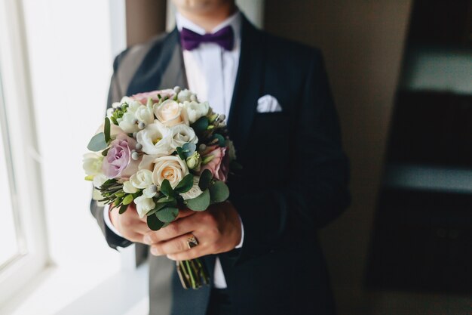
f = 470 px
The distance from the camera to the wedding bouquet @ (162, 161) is 73.3 centimetres.
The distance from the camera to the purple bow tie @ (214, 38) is 98.8 centimetres.
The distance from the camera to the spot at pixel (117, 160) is 71.7 centimetres.
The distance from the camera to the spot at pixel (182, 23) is 103.1 centimetres.
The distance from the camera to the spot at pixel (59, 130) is 116.2 centimetres.
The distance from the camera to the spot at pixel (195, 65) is 102.9 centimetres.
